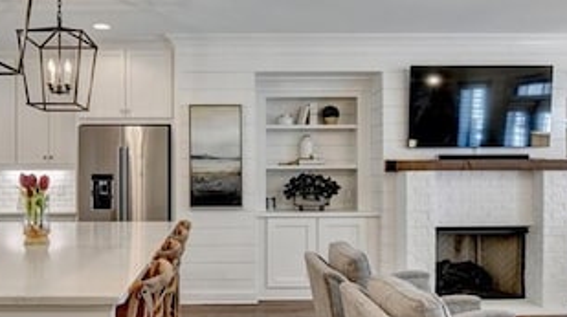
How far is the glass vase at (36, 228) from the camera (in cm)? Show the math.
Edges: (36, 206), (36, 245)
Real size ~ 22.5 cm
Apparent size = 245 - 206 = 39 px
Focal length ~ 550 px
Depth = focal length * real size / apparent size = 550 * 22.5 / 39 = 317.3 cm
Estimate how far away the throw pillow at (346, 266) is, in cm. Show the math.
Edges: (327, 249), (371, 275)
Real size ~ 29.6 cm
Apparent size = sqrt((371 - 327)**2 + (275 - 249)**2) = 51 px
Depth = focal length * real size / apparent size = 550 * 29.6 / 51 = 319.2 cm
